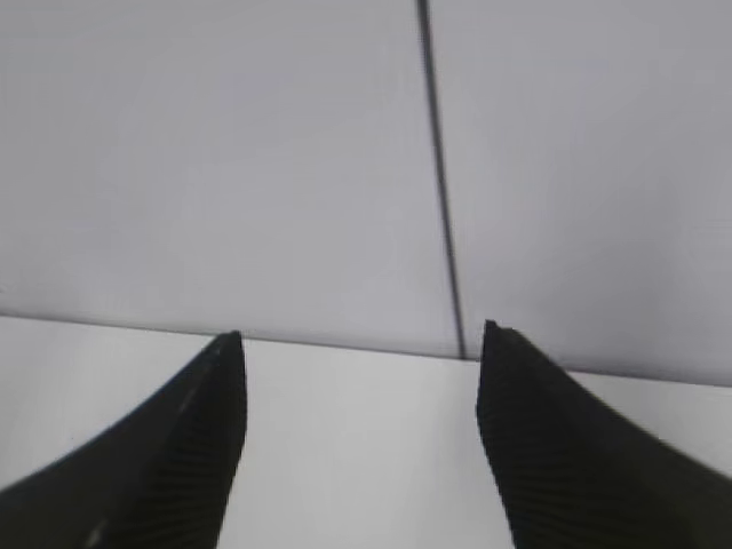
- Nearer to camera: the spot at (241, 426), or the spot at (29, 289)?
Options: the spot at (241, 426) | the spot at (29, 289)
- the spot at (241, 426)
- Nearer to camera: the spot at (47, 301), or the spot at (302, 193)?
Options: the spot at (47, 301) | the spot at (302, 193)
- the spot at (302, 193)
- Nearer to camera: the spot at (76, 206), or the spot at (128, 307)?
Options: the spot at (76, 206) | the spot at (128, 307)
- the spot at (76, 206)
- How much distance separates the camera from the spot at (511, 412)?
Options: 10.0 centimeters | 19.6 centimeters
- 10.0 centimeters
- I need the actual distance from the spot at (302, 193) to the spot at (29, 289), not the on-screen one.
Options: 33.3 centimeters | 71.4 centimeters
- 33.3 centimeters
